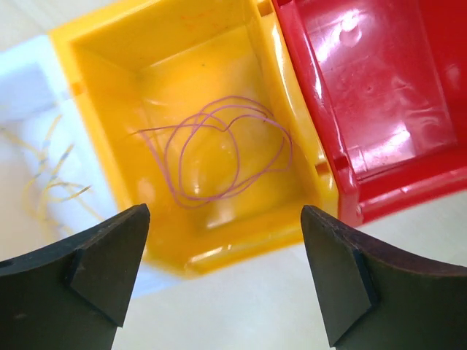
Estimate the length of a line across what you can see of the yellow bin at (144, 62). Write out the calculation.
Physical span ≈ 12.4 cm
Edge pixels: (100, 160), (299, 90)
Span in the image = sqrt((299 - 100)^2 + (160 - 90)^2) = 211 px
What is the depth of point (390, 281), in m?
0.067
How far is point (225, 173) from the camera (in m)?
0.235
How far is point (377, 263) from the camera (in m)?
0.074
